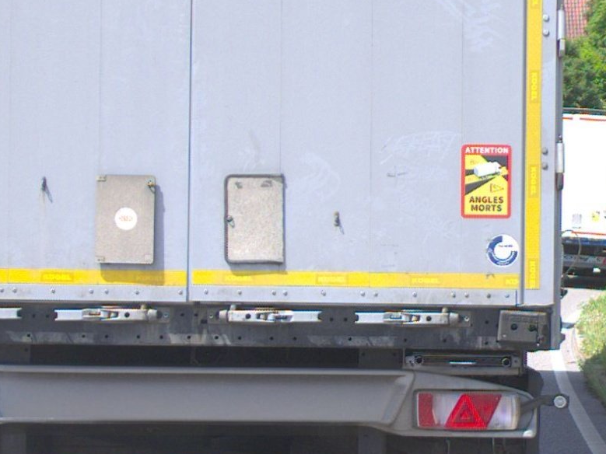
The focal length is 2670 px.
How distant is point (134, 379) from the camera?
11.4 meters

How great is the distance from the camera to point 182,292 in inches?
356

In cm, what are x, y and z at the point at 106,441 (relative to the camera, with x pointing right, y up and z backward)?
(-71, -77, -965)

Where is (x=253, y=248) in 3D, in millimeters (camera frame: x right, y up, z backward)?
(-172, -73, -9270)

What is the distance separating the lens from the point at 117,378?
36.6 ft

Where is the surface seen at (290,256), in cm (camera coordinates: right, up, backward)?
(-4, -10, -929)

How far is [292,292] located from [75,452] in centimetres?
142

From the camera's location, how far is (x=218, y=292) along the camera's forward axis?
9044mm

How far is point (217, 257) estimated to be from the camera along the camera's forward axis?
9.33 meters

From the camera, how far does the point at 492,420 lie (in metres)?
9.13

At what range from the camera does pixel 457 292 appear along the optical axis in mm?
9029

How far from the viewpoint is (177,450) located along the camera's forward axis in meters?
9.80

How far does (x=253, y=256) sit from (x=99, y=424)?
2.69 feet

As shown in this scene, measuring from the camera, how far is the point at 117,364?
11.6 meters
